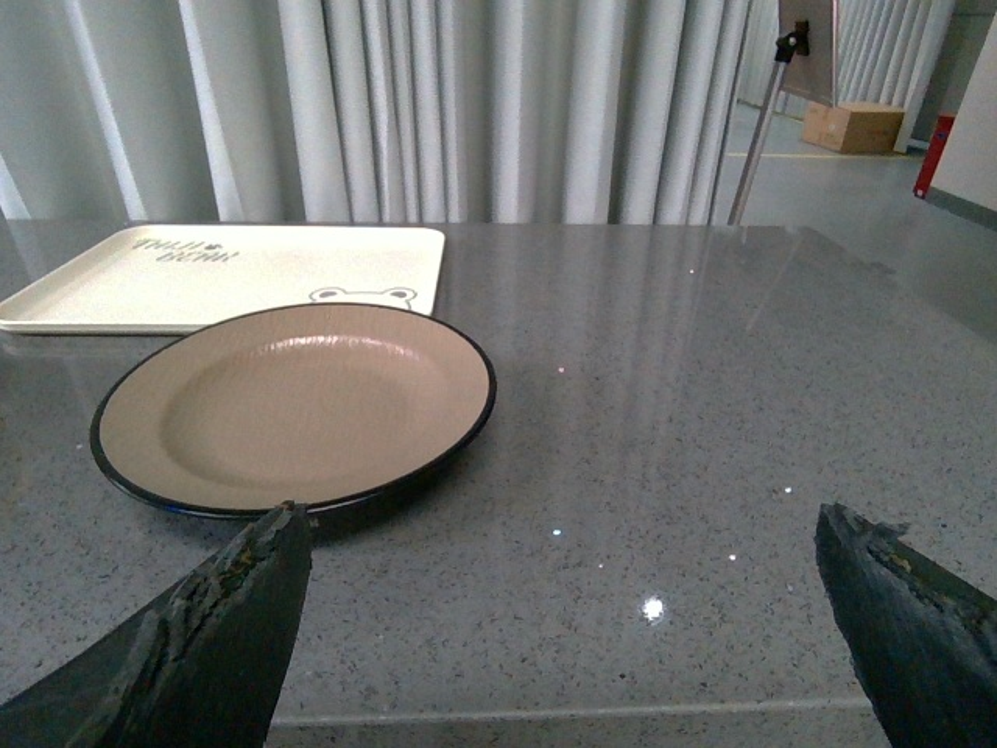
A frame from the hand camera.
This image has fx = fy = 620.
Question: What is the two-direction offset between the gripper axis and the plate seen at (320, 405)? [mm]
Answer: left 126 mm, down 147 mm

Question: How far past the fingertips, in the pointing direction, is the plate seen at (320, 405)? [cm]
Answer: 26.7 cm

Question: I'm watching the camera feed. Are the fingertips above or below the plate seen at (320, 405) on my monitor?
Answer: below

